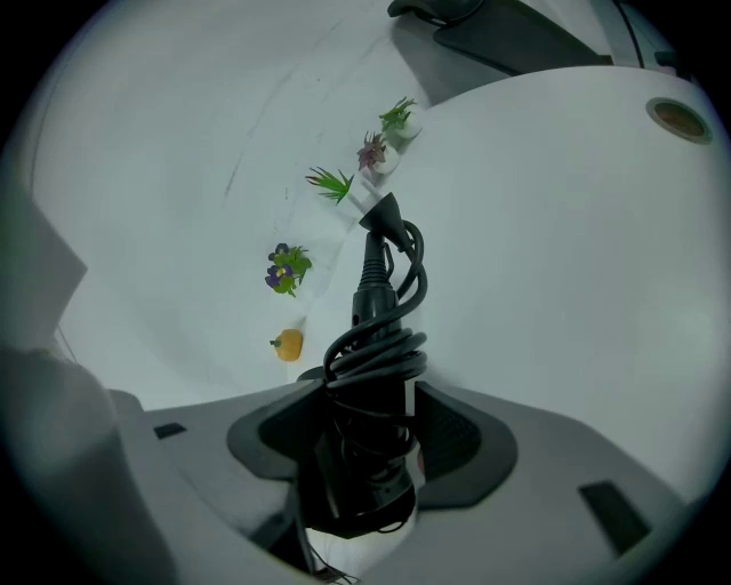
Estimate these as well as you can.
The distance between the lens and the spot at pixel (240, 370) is 56.0 cm.
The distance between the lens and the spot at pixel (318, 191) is 35.9 cm.
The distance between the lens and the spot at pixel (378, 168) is 30.9 cm.
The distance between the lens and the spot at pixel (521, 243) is 9.8 cm.
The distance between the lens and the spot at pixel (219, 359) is 50.3 cm.
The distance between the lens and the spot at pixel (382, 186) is 34.5 cm.
